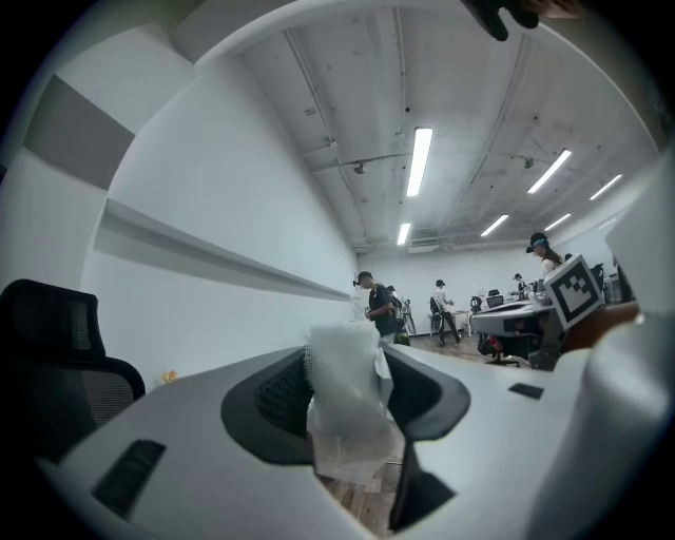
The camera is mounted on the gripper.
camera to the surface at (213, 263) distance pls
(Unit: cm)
Approx. 79.4 cm.
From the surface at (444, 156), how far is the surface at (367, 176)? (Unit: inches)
Approx. 49.0 in.
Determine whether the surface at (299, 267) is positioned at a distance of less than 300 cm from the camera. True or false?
True.
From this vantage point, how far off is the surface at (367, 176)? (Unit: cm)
Approx. 230.7 cm.
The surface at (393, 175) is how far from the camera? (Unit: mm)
Approx. 2277 mm.
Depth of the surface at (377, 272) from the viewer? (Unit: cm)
Approx. 503.0 cm.
